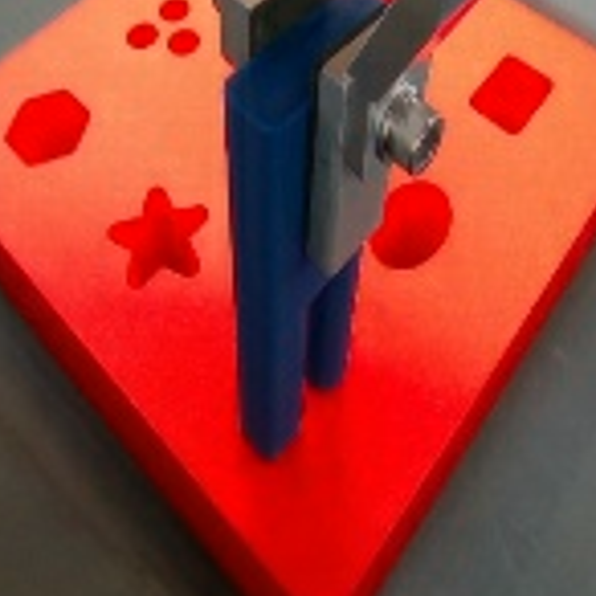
Of the two, pixel (275, 487) and pixel (553, 557), the farther is pixel (553, 557).
The distance from the camera to pixel (185, 418) comes out to 8.0 in.
Comparing pixel (589, 124) and pixel (357, 320), the more distant object is pixel (589, 124).
The z-distance from the camera to pixel (267, 100) is 4.8 in.
Along the camera's viewing axis, pixel (340, 193) is 4.9 in out.
